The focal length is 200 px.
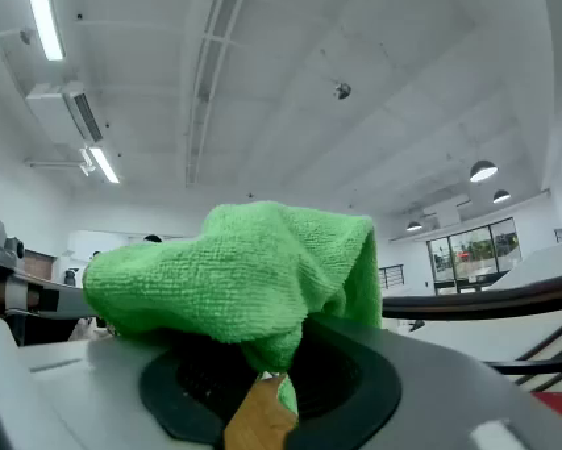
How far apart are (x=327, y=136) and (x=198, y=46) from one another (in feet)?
8.498

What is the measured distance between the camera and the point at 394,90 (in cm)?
238.4

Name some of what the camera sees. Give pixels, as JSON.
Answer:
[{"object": "cloth", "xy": [240, 271]}]

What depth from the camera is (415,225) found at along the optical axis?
578.4 cm

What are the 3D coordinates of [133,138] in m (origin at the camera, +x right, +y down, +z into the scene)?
(-2.631, -1.497, 2.832)

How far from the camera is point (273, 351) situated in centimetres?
7.9

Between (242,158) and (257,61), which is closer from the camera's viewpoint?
(257,61)

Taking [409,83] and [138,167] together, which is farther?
[138,167]

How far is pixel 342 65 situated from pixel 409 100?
137.2 centimetres

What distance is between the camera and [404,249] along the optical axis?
6551mm

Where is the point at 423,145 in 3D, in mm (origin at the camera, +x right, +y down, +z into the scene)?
(3013, -1639, 3448)

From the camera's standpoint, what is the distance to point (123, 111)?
2.244 m

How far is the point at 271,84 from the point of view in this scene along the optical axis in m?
2.346

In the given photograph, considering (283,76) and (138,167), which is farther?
(138,167)

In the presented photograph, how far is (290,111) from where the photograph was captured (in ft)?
9.268

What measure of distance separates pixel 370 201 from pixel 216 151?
472.8 cm

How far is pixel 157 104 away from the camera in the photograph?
229.9 cm

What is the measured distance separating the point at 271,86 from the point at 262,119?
0.653m
